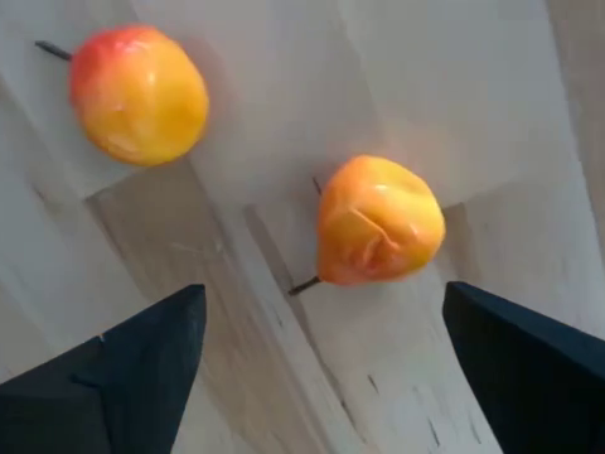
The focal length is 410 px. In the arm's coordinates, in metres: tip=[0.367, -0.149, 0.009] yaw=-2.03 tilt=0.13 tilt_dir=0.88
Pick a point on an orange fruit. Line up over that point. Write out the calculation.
Orange fruit: pixel (377, 221)
Spot straight below the gripper: (333, 297)
Error right in the image ≈ 0.010 m
Error up in the image ≈ 0.026 m
Image right, in the arm's axes = (cos(yaw), sin(yaw)) = (cos(-2.03), sin(-2.03)) = (-0.443, -0.896)
Image up, in the arm's axes = (-sin(yaw), cos(yaw)) = (0.896, -0.443)
Move = error right × image right + error up × image up = 0.010 × (-0.443, -0.896) + 0.026 × (0.896, -0.443) = (0.019, -0.020) m
New position = tip + move = (0.367, -0.149) + (0.019, -0.020) = (0.386, -0.169) m
Distance to move = √(0.019² + (-0.020)²) = 0.028 m
Lined up to begin with (within 0.02 m)? 0.028 ≥ 0.02, so no
